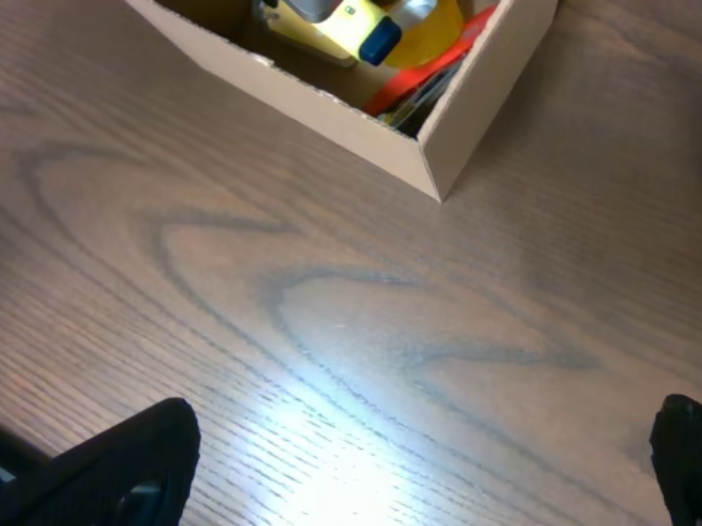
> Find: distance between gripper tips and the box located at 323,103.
16.0 centimeters.
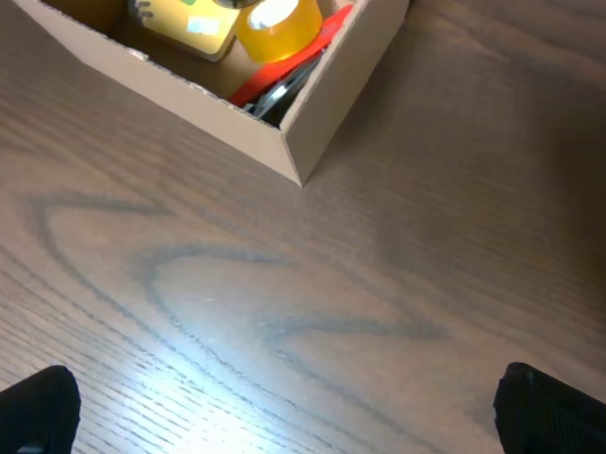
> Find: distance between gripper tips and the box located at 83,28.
20.8 centimeters.
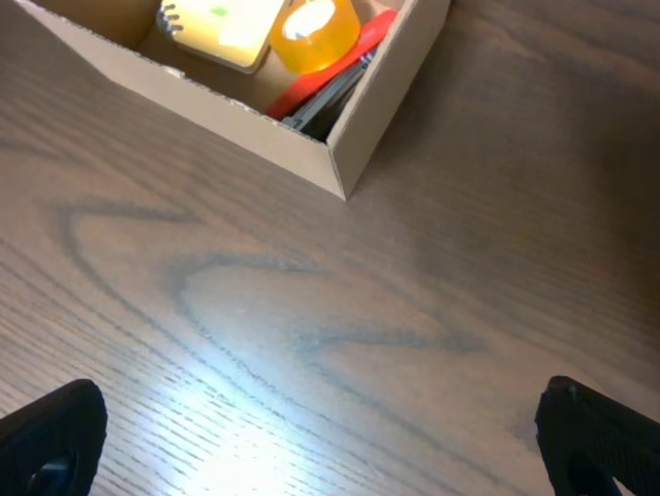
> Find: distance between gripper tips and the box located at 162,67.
17.3 centimeters.
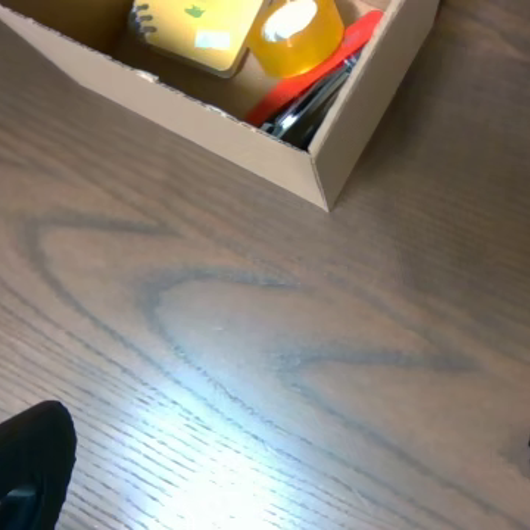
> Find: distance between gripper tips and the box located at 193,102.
15.4 centimeters.
